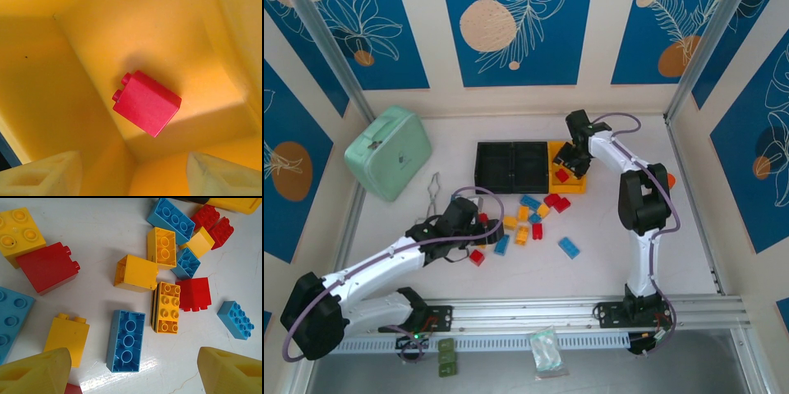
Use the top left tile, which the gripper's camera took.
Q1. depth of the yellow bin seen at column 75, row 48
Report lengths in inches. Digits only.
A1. 5.9

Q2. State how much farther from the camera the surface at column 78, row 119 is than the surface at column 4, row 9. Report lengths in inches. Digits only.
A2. 1.1

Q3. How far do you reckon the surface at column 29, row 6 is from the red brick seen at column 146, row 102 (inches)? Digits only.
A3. 3.8

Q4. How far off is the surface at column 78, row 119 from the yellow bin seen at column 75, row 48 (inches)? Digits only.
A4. 2.2

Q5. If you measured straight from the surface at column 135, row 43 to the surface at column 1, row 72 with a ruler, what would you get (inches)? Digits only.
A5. 3.3

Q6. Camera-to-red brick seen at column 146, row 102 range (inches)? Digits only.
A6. 5.1

